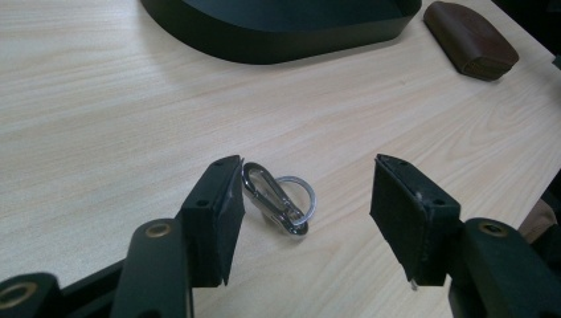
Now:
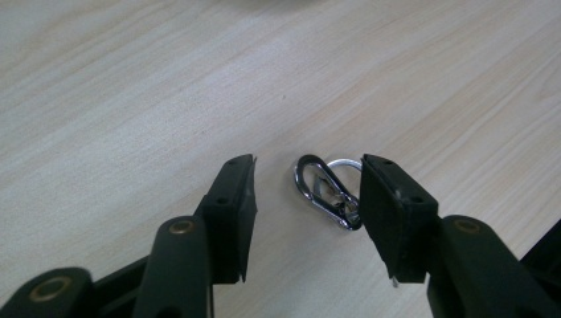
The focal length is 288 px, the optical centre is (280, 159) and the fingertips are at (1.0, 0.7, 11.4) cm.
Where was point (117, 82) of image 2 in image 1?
[97, 95]
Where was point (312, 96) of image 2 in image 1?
[263, 129]
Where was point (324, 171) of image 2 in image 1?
[270, 181]
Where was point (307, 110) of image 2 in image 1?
[257, 139]
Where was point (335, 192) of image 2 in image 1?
[278, 201]
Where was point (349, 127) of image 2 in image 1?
[294, 156]
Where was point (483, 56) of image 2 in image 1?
[399, 124]
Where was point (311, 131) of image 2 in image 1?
[260, 155]
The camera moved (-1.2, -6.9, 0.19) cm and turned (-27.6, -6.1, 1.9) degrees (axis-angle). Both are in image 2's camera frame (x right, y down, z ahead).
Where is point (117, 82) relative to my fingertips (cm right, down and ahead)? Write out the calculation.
Same point in image 1: (97, 95)
Lens distortion: small
With the camera's turn undone = (97, 95) rotated by (27.6, 6.1, -1.9) degrees = (93, -64)
Disparity in y = -64 - 82 = -146 px
Pixels from centre = -64 - 159 = -223 px
Depth = (focal length * move down - pixels from centre * move ahead) / disparity = (288 * (-6.9) - (-223) * 0.19) / (-146) = (-1987.2 - (-42.37)) / (-146) = -1944.83 / (-146) = 13.3 cm
Right of the camera = (x - centre x) * depth / focal length = (117 - 280) * 13.3 / 288 = -7.5 cm
Down from the camera = (y - centre y) * depth / focal length = (82 - 159) * 13.3 / 288 = -3.6 cm
From the fingertips = (right, down, depth) - fingertips = (-7.5, -3.6, 13.3) - (1.0, 0.7, 11.4) = (-8.5, -4.3, 1.9) cm
Would the fingertips close on that exact spot? no
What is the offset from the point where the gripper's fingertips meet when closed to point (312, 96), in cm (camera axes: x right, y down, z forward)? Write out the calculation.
Same point in image 1: (263, 129)
Lens distortion: small
With the camera's turn undone = (263, 129) rotated by (27.6, 6.1, -1.9) degrees = (290, -32)
Disparity in y = -32 - 96 = -128 px
Pixels from centre = -32 - 159 = -191 px
Depth = (focal length * move down - pixels from centre * move ahead) / disparity = (288 * (-6.9) - (-191) * 0.19) / (-128) = (-1987.2 - (-36.29)) / (-128) = -1950.91 / (-128) = 15.2 cm
Right of the camera = (x - centre x) * depth / focal length = (312 - 280) * 15.2 / 288 = 1.7 cm
Down from the camera = (y - centre y) * depth / focal length = (96 - 159) * 15.2 / 288 = -3.3 cm
From the fingertips = (right, down, depth) - fingertips = (1.7, -3.3, 15.2) - (1.0, 0.7, 11.4) = (0.7, -4.0, 3.8) cm
Would the fingertips close on that exact spot? no
